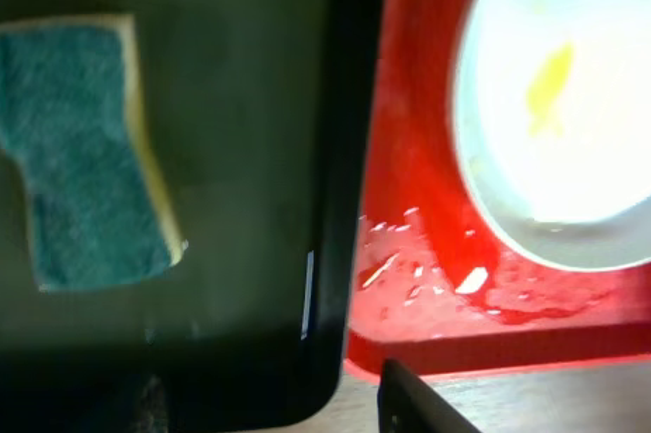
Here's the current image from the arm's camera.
To bring the jaws onto the sponge at pixel column 48, row 68 vertically in the wrist view, the gripper should travel 0.05 m up.
The gap from the gripper tips to the white plate at pixel column 589, row 76 is around 0.20 m.
Relative to the jaws, the side-to-side position of the sponge at pixel column 48, row 68 is 0.07 m to the left.
In the gripper's forward direction, the gap from the tips to the sponge at pixel column 48, row 68 measures 0.08 m.
